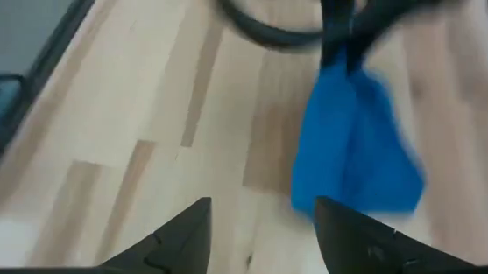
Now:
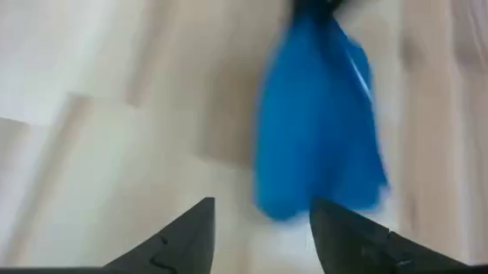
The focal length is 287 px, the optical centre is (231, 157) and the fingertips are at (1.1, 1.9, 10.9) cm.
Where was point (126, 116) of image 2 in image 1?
[184, 156]
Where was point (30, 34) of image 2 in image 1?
[103, 94]
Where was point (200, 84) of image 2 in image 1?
[242, 127]
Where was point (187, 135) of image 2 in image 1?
[235, 168]
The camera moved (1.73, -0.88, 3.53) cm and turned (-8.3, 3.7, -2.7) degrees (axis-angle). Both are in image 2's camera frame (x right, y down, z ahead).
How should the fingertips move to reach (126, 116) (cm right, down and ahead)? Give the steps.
In image 1: (184, 156)
Lens distortion: small
With the camera's turn undone = (184, 156) rotated by (8.3, -3.7, 2.7) degrees = (165, 111)
Shift in x = 165 - 126 = 39 px
Pixels from centre = 165 - 231 = -66 px
Depth = (focal length * move right - pixels from centre * move ahead) / shift = (287 * 1.73 - (-66) * 3.53) / 39 = (496.51 - (-232.98)) / 39 = 729.49 / 39 = 18.7 cm
Right of the camera = (x - centre x) * depth / focal length = (126 - 231) * 18.7 / 287 = -6.8 cm
Down from the camera = (y - centre y) * depth / focal length = (116 - 157) * 18.7 / 287 = -2.7 cm
From the fingertips = (right, down, depth) - fingertips = (-6.8, -2.7, 18.7) - (1.1, 1.9, 10.9) = (-7.9, -4.6, 7.8) cm
Would closing now pinch that exact spot? no
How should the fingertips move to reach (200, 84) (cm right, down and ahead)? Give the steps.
In image 1: (242, 127)
Lens distortion: small
With the camera's turn undone = (242, 127) rotated by (8.3, -3.7, 2.7) degrees = (226, 84)
Shift in x = 226 - 200 = 26 px
Pixels from centre = 226 - 231 = -5 px
Depth = (focal length * move right - pixels from centre * move ahead) / shift = (287 * 1.73 - (-5) * 3.53) / 26 = (496.51 - (-17.65)) / 26 = 514.16 / 26 = 19.8 cm
Right of the camera = (x - centre x) * depth / focal length = (200 - 231) * 19.8 / 287 = -2.1 cm
Down from the camera = (y - centre y) * depth / focal length = (84 - 157) * 19.8 / 287 = -5.0 cm
From the fingertips = (right, down, depth) - fingertips = (-2.1, -5.0, 19.8) - (1.1, 1.9, 10.9) = (-3.2, -6.9, 8.9) cm
Would closing now pinch that exact spot? no
